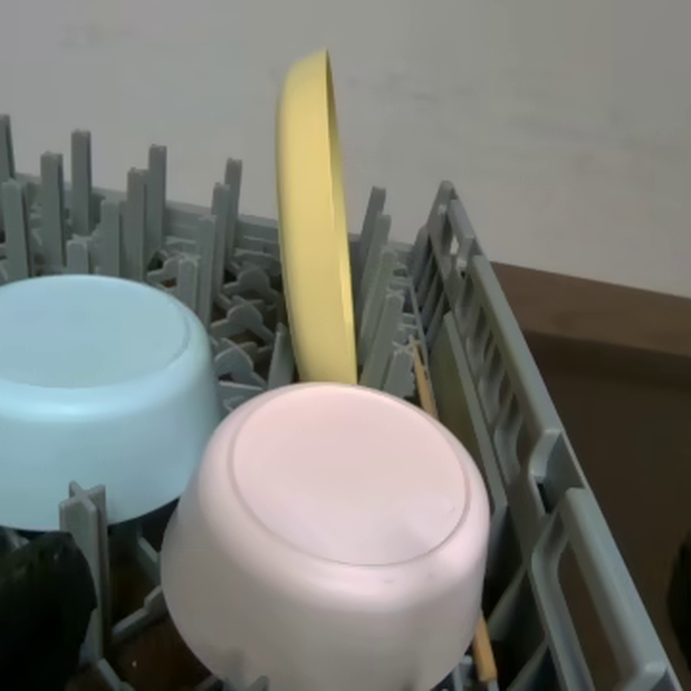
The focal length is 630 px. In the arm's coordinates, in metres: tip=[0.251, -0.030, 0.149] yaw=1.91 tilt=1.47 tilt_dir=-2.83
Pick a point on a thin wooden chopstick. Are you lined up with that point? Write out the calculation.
Thin wooden chopstick: pixel (421, 375)
Going straight down, the gripper lands: below the image
Gap right in the image ≈ 0.064 m
Gap up in the image ≈ 0.267 m
Image right, in the arm's axes = (cos(yaw), sin(yaw)) = (cos(1.91), sin(1.91)) = (-0.333, 0.943)
Image up, in the arm's axes = (-sin(yaw), cos(yaw)) = (-0.943, -0.333)
Move = gap right × image right + gap up × image up = 0.064 × (-0.333, 0.943) + 0.267 × (-0.943, -0.333) = (-0.273, -0.029) m
Target = tip + move = (0.251, -0.030) + (-0.273, -0.029) = (-0.022, -0.059) m
Length of the move = √((-0.273)² + (-0.029)²) = 0.275 m
Lined up (within 0.02 m)? 0.275 ≥ 0.02, so no
